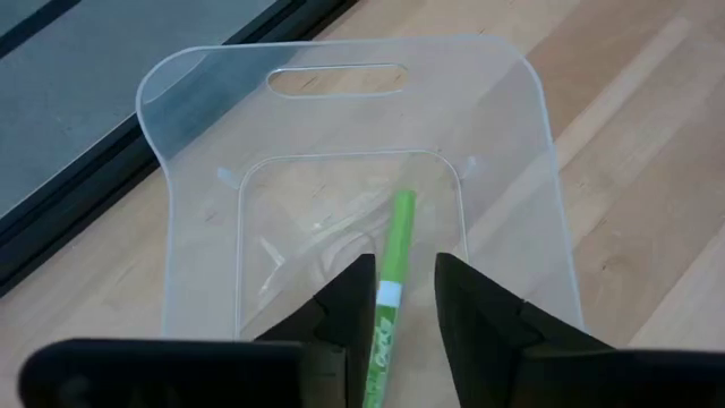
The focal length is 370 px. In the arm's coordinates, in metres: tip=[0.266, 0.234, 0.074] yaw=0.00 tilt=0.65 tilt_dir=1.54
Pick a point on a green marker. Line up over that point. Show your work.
Green marker: pixel (394, 266)
Where the gripper would land: (386, 287)
Gap right in the image ≈ 0.004 m
Gap up in the image ≈ 0.010 m
Image right, in the arm's axes = (cos(yaw), sin(yaw)) = (cos(0.00), sin(0.00)) = (1.000, 0.000)
Image up, in the arm's axes = (-sin(yaw), cos(yaw)) = (0.000, 1.000)
Move = gap right × image right + gap up × image up = 0.004 × (1.000, 0.000) + 0.010 × (0.000, 1.000) = (0.004, 0.010) m
New position = tip + move = (0.266, 0.234) + (0.004, 0.010) = (0.270, 0.244) m
Distance to move = √(0.004² + 0.010²) = 0.011 m
Lined up before the move (within 0.02 m)? 0.011 < 0.02, so yes
